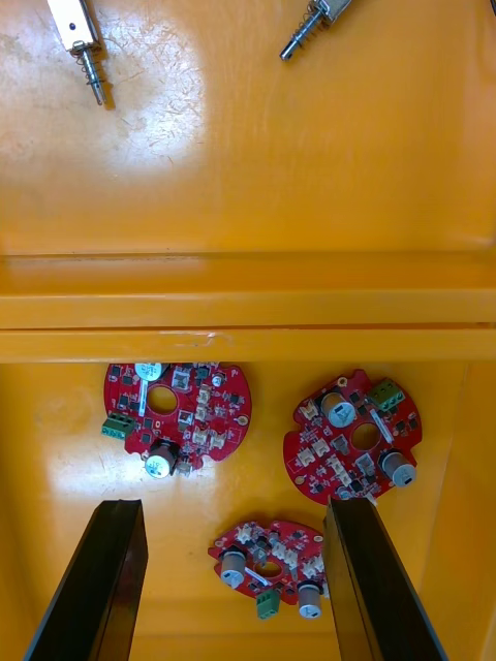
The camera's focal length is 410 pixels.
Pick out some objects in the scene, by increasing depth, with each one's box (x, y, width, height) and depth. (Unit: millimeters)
- yellow plastic bin: [0, 0, 496, 661], 220 mm
- red circuit board: [104, 363, 147, 107], 242 mm
- red circuit board: [283, 370, 139, 135], 252 mm
- red circuit board: [208, 521, 119, 84], 276 mm

